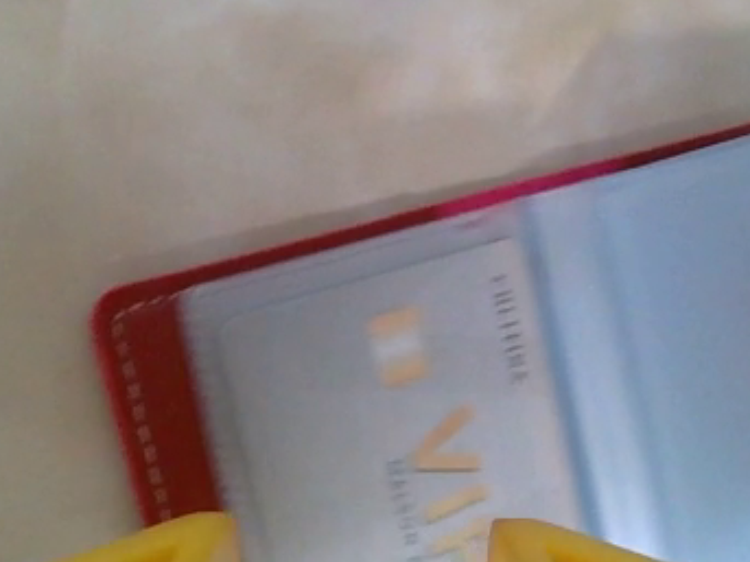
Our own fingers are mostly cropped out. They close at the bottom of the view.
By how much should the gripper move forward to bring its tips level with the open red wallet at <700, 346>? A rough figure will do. 3 inches
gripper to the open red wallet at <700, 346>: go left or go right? right
